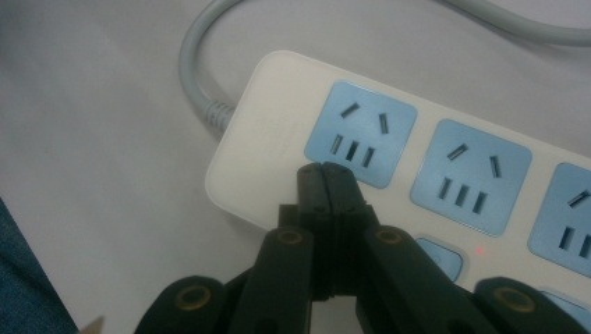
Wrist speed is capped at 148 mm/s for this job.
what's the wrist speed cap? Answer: The wrist speed cap is 148 mm/s.
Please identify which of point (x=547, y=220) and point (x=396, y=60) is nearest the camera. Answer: Point (x=547, y=220).
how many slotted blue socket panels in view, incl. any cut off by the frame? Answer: There are three, with one cut off at the right edge.
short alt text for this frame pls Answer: Black gripper over a white and blue power strip
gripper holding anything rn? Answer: No, the fingers look closed with nothing visible between them.
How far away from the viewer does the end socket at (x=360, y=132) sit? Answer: ~115 millimetres.
